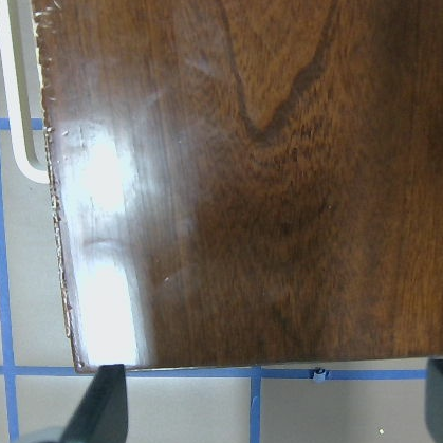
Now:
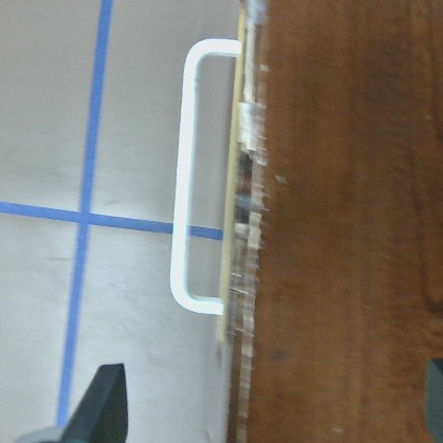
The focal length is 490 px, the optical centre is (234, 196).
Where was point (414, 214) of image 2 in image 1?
[221, 26]
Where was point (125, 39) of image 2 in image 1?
out of view
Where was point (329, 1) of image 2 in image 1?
out of view
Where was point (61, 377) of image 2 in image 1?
[1, 286]
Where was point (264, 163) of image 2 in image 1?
out of view
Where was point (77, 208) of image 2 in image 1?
out of view
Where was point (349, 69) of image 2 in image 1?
out of view
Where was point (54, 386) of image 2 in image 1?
out of view
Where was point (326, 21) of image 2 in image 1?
out of view
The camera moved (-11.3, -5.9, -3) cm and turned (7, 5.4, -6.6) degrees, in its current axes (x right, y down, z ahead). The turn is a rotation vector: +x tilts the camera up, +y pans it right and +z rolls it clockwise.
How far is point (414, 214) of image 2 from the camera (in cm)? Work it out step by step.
Same point in image 1: (221, 26)
Lens distortion: small
Corrected for the turn = (221, 26) rotated by (-7, -5.4, 6.6) degrees = (192, 87)
Parallax in x = 192 − 414 = -222 px
Pixels from centre = 192 − 234 = -42 px
Depth = (focal length × move right − pixels from centre × move ahead) / parallax = (490 × (-11.3) − (-42) × (-3)) / (-222) = (-5537 − 126) / (-222) = -5663 / (-222) = 25.5 cm
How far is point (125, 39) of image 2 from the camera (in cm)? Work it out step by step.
Same point in image 1: out of view, so can't triangulate
Depth by eye ≈ 44.3 cm
